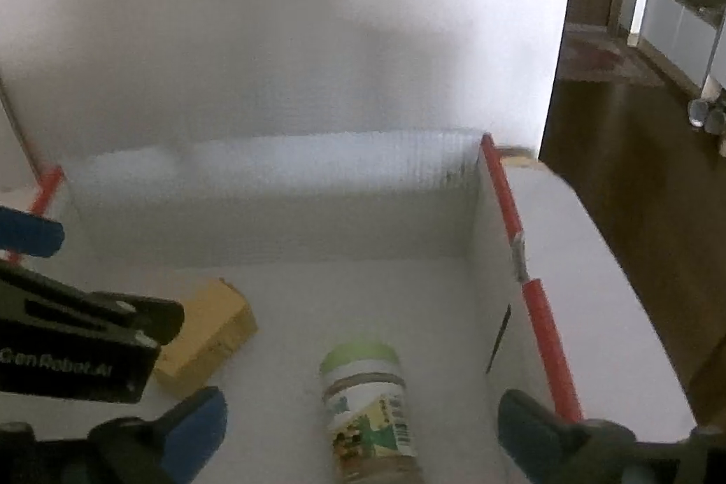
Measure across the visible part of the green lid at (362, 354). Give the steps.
Physical size ≈ 3.8 cm
Edge pixels: (322, 360), (394, 350)
Apparent size = √((394 − 322)² + (360 − 350)²) = 73 px
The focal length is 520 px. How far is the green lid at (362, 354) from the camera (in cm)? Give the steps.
Distance from the camera = focal length × physical size ÷ apparent size = 520 × 3.8 ÷ 73 = 27.1 cm
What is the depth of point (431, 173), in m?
0.307
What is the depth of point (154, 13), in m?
0.875
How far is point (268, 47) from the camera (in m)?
0.967
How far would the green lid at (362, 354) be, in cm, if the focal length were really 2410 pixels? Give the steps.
Distance from the camera = focal length × physical size ÷ apparent size = 2410 × 3.8 ÷ 73 = 125.5 cm
